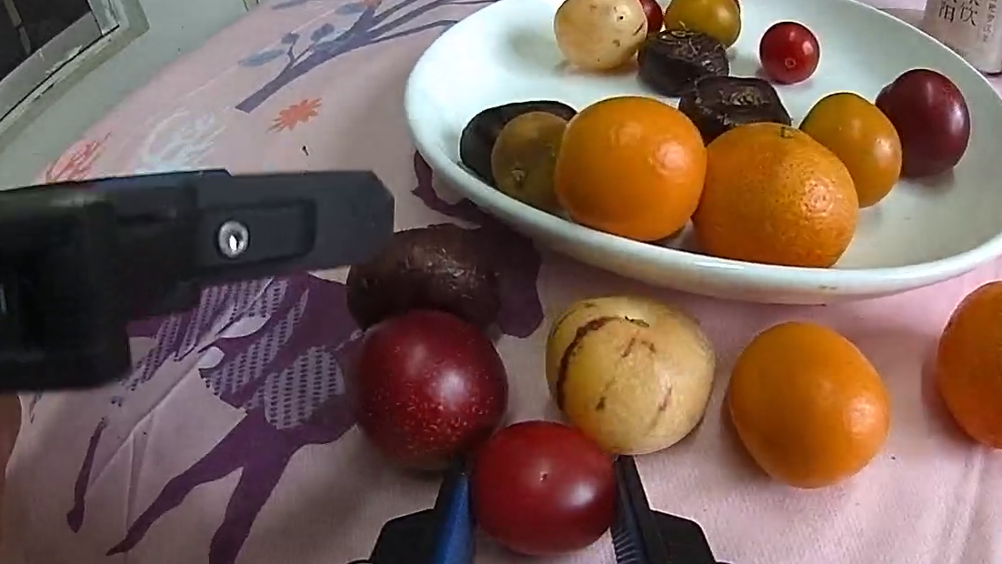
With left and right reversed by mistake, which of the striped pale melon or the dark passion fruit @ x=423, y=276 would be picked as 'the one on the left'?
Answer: The striped pale melon.
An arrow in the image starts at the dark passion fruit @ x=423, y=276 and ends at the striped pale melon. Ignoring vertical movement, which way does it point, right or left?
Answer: Right.
